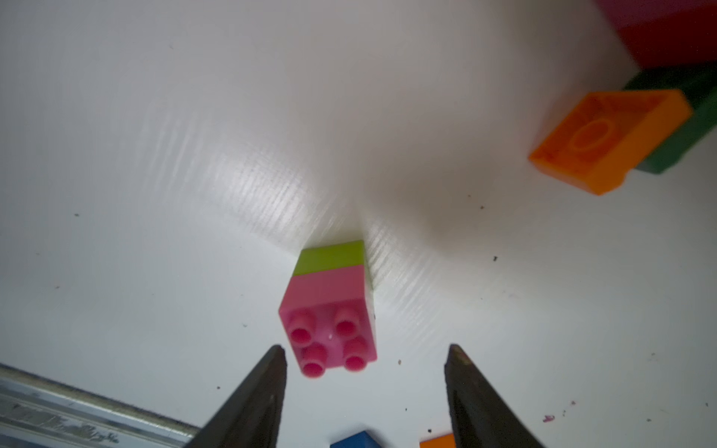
further back: the spot at <181, 321> or the pink-and-lime stacked bricks seen at <329, 307> ... spot at <181, 321>
d(the spot at <553, 127>, the pink-and-lime stacked bricks seen at <329, 307>) (centimeters) ... 12.2
depth at the spot at <361, 157> (centimeters) ... 11.2
distant one of the spot at <605, 409>, the spot at <657, 281> ... spot at <605, 409>
range to the spot at <223, 384> (centimeters) ... 16.0
the spot at <361, 157> / the spot at <657, 281> distance (centimeters) ... 19.3
